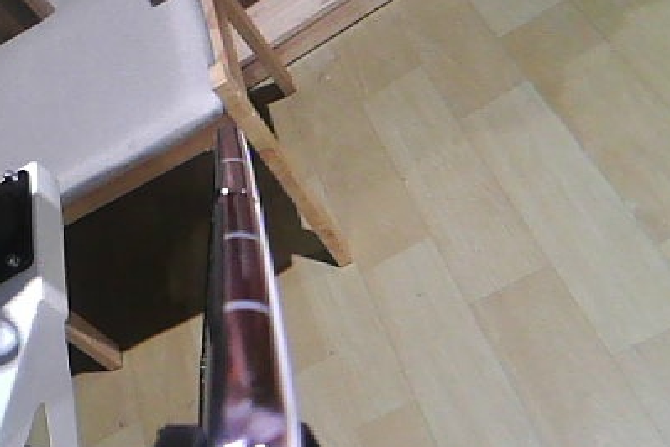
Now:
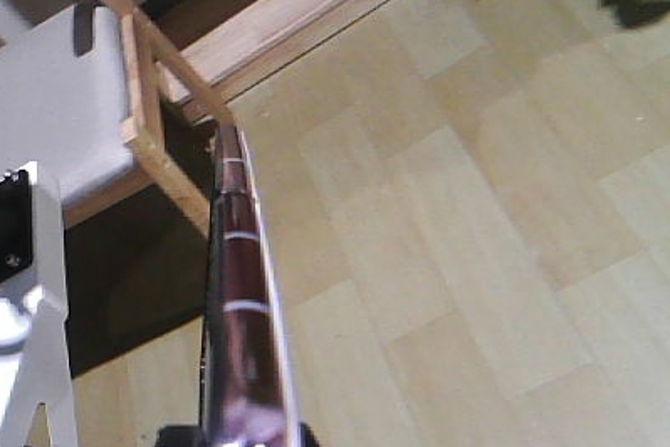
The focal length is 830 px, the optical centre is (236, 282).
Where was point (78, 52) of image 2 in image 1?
[155, 1]
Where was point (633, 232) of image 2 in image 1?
out of view
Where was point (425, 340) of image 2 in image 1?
[517, 297]
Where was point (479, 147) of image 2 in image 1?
[563, 102]
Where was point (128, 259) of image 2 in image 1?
[186, 226]
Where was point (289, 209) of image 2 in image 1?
[359, 170]
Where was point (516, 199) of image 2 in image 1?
[607, 152]
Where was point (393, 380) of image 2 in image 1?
[484, 338]
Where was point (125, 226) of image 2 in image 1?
[180, 193]
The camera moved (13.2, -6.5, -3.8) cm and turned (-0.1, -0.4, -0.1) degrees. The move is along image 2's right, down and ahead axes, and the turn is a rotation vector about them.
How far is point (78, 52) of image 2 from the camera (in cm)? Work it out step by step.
Match in image 1: (155, 1)
Lens distortion: small
Without the rotation = (155, 1) rotated by (0.1, 0.4, 0.1) degrees = (161, -1)
Shift in x = 161 - 78 = 83 px
Pixels from centre = 161 - 236 = -75 px
Depth = (focal length × move right - pixels from centre × move ahead) / shift = (830 × 13.2 - (-75) × (-3.8)) / 83 = (10956 - 285) / 83 = 10671 / 83 = 128.6 cm
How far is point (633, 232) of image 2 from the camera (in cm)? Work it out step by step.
Match in image 1: out of view, so can't triangulate
Estimated depth ≈ 115.6 cm
